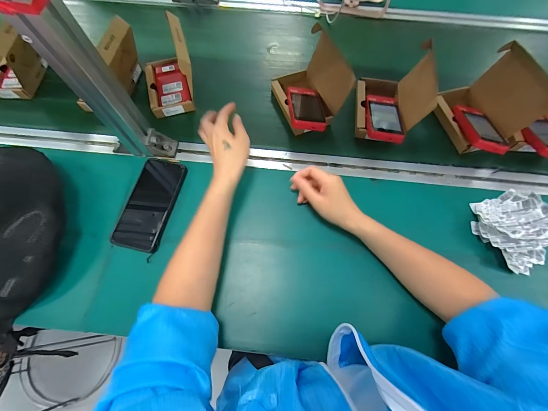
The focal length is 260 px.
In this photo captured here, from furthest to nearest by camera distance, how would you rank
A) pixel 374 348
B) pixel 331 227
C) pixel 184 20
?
1. pixel 184 20
2. pixel 331 227
3. pixel 374 348

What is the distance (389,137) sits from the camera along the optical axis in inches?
18.45

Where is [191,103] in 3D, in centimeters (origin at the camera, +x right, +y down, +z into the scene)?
(-16.8, -20.7, 51.8)

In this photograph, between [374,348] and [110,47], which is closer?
[374,348]

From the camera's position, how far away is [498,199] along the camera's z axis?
44.0 cm

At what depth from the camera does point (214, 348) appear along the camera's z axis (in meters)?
0.319

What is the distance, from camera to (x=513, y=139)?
0.497 metres

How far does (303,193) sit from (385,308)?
0.218 meters

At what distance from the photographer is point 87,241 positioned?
42.1 cm

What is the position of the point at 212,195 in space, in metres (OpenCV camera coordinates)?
(-0.087, -0.014, 0.359)

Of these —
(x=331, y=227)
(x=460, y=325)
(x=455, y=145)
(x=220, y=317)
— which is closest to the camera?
(x=460, y=325)

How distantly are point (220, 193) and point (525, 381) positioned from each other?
0.362 m

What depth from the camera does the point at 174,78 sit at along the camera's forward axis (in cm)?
56.6

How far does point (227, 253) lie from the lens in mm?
413

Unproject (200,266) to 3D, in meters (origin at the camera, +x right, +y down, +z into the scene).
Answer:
(-0.097, 0.081, 0.338)

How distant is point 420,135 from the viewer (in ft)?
1.686

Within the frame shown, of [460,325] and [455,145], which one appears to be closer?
[460,325]

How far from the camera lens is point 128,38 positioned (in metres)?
0.491

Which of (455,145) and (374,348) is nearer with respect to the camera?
(374,348)

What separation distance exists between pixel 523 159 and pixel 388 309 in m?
0.448

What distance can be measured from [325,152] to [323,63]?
176 millimetres

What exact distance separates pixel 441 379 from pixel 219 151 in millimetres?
372

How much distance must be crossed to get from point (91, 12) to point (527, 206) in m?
1.205
